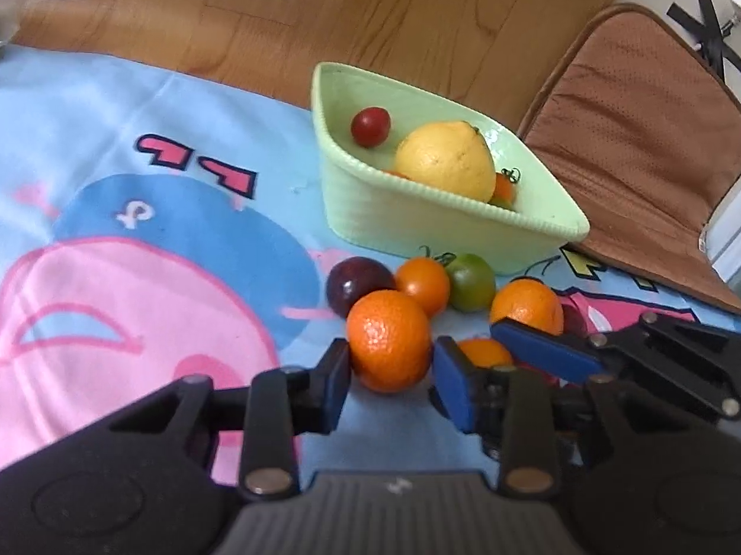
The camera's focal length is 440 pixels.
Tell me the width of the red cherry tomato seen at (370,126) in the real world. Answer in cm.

2.9 centimetres

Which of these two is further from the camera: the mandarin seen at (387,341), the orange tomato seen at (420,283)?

The orange tomato

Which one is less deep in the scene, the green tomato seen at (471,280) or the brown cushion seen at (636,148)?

The green tomato

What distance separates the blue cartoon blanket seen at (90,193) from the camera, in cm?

17.5 centimetres

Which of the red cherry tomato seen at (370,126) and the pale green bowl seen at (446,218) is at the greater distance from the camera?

The red cherry tomato

